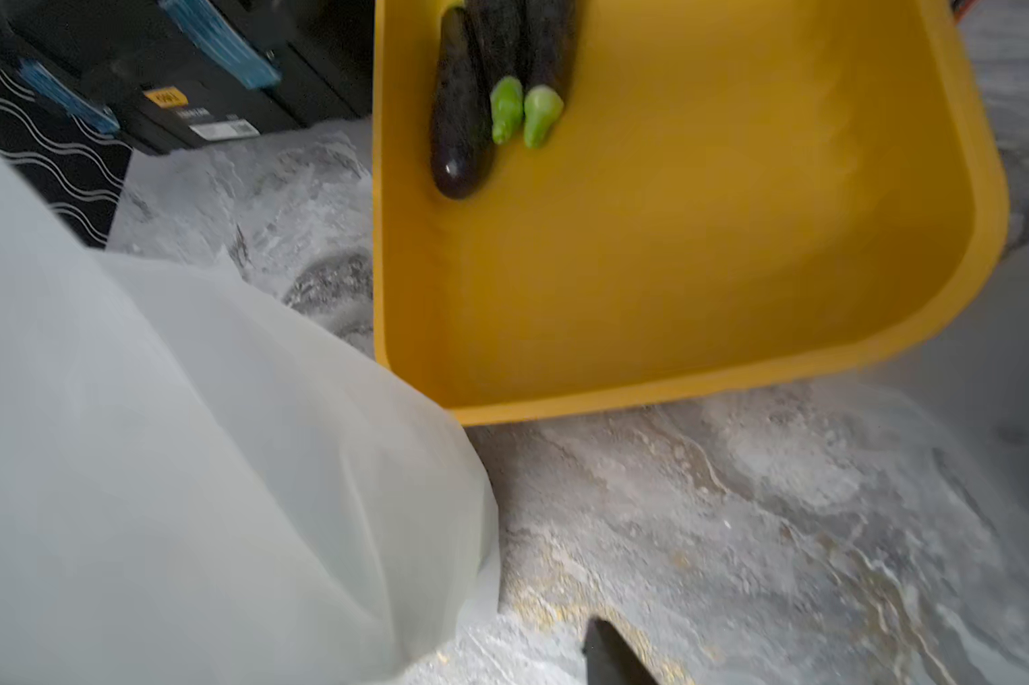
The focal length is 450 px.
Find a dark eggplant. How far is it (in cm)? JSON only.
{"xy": [460, 108], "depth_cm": 29.5}
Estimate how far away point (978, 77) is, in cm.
20.6
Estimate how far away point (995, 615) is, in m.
0.175
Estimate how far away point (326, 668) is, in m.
0.073
